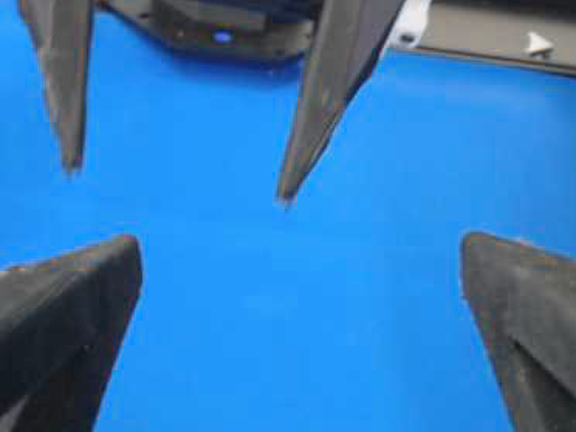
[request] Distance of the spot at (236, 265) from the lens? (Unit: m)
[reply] approximately 0.58 m
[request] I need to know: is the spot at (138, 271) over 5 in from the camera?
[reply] yep
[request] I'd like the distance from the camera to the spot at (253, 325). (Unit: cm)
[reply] approximately 54 cm
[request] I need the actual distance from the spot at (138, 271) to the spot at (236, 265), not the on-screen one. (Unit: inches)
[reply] approximately 17 in
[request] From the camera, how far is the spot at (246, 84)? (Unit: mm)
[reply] approximately 737 mm
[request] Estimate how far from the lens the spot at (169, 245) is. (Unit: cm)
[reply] approximately 58 cm
